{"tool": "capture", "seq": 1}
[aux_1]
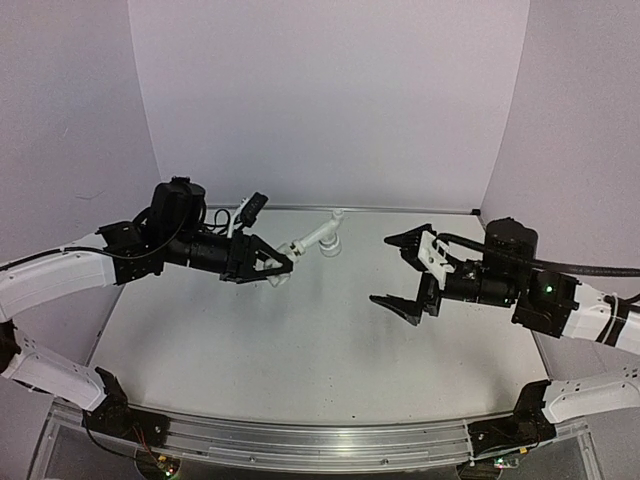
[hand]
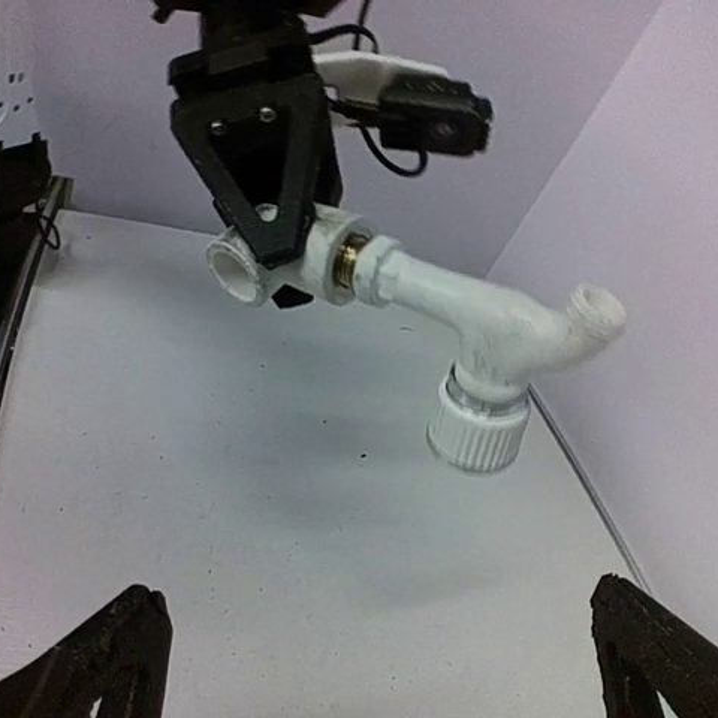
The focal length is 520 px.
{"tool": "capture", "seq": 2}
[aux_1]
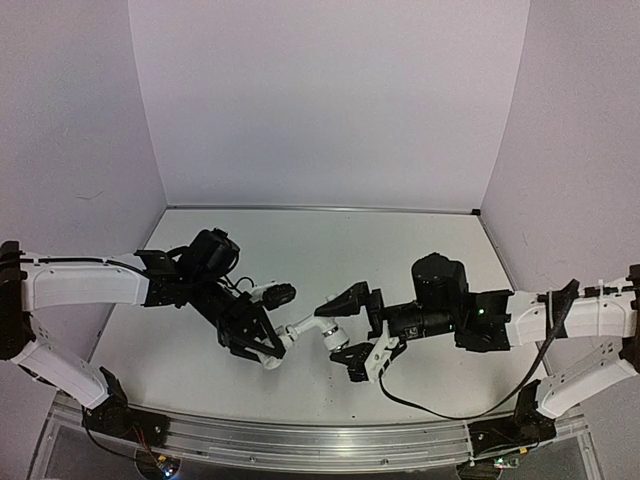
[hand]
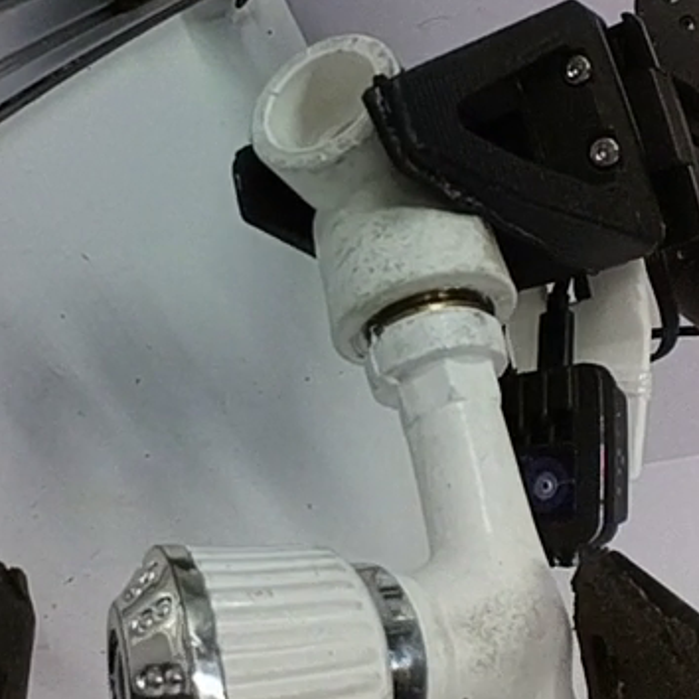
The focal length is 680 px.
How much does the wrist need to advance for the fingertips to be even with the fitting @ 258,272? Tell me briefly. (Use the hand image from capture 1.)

12.2 cm more.

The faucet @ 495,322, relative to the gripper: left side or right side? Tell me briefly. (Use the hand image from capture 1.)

Hmm, right.

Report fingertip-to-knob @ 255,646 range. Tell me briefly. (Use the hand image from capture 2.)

roughly 2.6 cm

